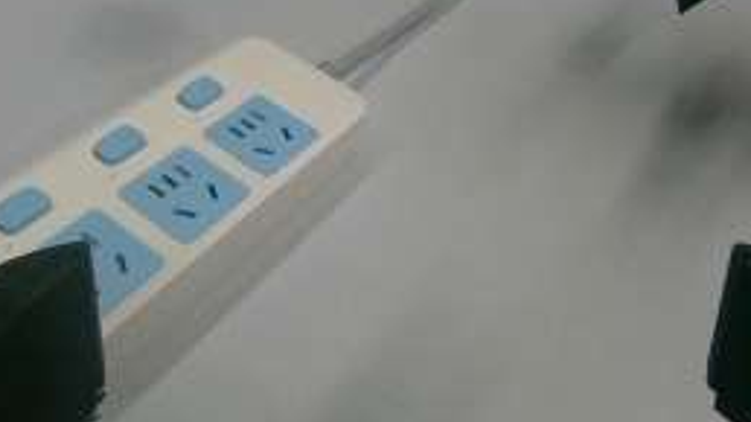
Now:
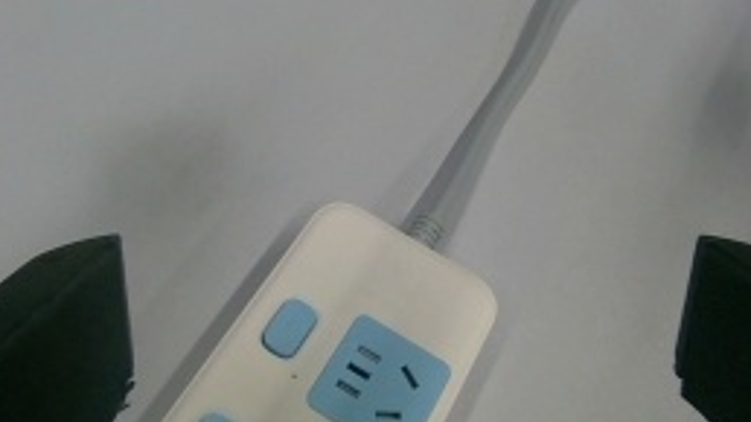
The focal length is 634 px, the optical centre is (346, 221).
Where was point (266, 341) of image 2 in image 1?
[180, 96]
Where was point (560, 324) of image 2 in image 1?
[426, 160]
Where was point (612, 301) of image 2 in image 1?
[473, 154]
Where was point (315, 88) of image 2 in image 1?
out of view
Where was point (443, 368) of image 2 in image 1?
[314, 133]
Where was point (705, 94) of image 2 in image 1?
[576, 46]
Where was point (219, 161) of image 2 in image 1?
[176, 28]
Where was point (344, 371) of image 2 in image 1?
[237, 122]
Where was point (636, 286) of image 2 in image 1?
[494, 148]
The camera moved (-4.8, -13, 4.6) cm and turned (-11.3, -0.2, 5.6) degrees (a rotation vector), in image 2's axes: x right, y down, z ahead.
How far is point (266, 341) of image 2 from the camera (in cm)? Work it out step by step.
In image 1: (180, 96)
Lens distortion: small
With the camera's turn undone = (180, 96) rotated by (11.3, 0.2, -5.6) degrees = (154, -22)
Shift in y = -22 - 341 = -363 px
Pixels from centre = -22 - 221 = -243 px
Depth = (focal length * move down - pixels from centre * move ahead) / shift = (634 * (-13) - (-243) * 4.6) / (-363) = (-8242 - (-1117.8)) / (-363) = -7124.2 / (-363) = 19.6 cm
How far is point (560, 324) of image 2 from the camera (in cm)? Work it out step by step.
In image 1: (426, 160)
Lens distortion: small
With the camera's turn undone = (426, 160) rotated by (11.3, 0.2, -5.6) degrees = (419, 22)
Shift in y = 22 - 324 = -302 px
Pixels from centre = 22 - 221 = -199 px
Depth = (focal length * move down - pixels from centre * move ahead) / shift = (634 * (-13) - (-199) * 4.6) / (-302) = (-8242 - (-915.4)) / (-302) = -7326.6 / (-302) = 24.3 cm
